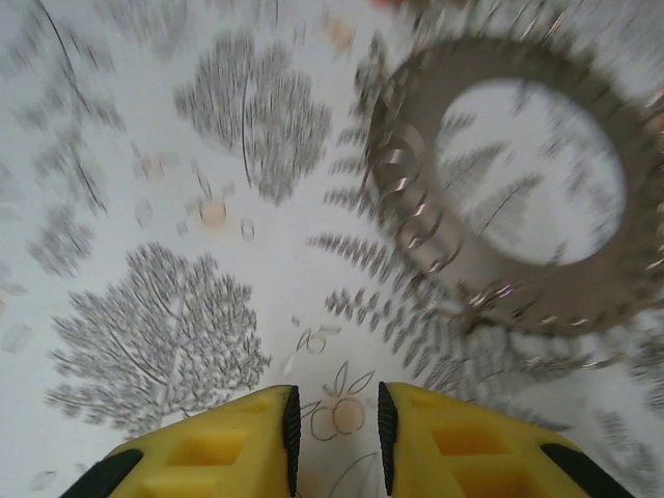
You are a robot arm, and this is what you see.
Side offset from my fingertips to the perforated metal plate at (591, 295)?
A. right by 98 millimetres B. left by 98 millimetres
A.
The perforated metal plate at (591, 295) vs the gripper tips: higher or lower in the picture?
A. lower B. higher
B.
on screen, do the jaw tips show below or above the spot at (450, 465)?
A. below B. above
B.
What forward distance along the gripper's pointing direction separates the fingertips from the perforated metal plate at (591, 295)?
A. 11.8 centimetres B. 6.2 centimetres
B.
